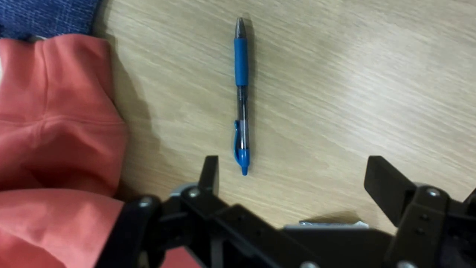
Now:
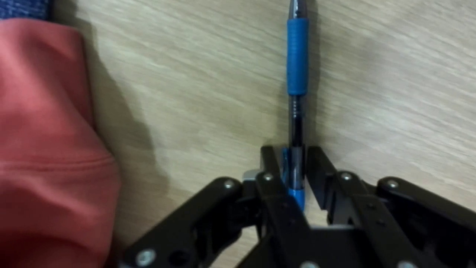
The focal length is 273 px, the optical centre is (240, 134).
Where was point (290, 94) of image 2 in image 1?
[237, 85]
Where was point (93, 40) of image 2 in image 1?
[115, 47]
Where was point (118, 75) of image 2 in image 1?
[129, 69]
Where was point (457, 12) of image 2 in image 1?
[342, 36]
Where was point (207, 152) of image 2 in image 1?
[185, 122]
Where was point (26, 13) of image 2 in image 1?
[78, 30]
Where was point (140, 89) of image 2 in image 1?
[143, 78]
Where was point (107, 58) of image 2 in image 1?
[123, 58]
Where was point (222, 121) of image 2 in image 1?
[195, 102]
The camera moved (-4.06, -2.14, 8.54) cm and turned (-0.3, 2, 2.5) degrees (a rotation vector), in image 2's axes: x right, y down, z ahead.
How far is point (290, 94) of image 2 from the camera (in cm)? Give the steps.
Match in image 1: (237, 85)
Lens distortion: small
With the camera's turn undone = (237, 85) rotated by (0.3, -2, -2.5) degrees = (225, 84)
Disparity in x = 225 − 290 = -65 px
Pixels from centre = 225 − 240 = -15 px
Depth = (focal length × move right − pixels from centre × move ahead) / disparity = (273 × (-4.06) − (-15) × 8.54) / (-65) = (-1108.38 − (-128.1)) / (-65) = -980.28 / (-65) = 15.1 cm
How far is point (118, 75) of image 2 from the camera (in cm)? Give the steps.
Match in image 1: (129, 69)
Lens distortion: small
With the camera's turn undone = (129, 69) rotated by (0.3, -2, -2.5) degrees = (115, 72)
Disparity in x = 115 − 118 = -3 px, too small to triangulate
Depth by eye ≈ 15.4 cm
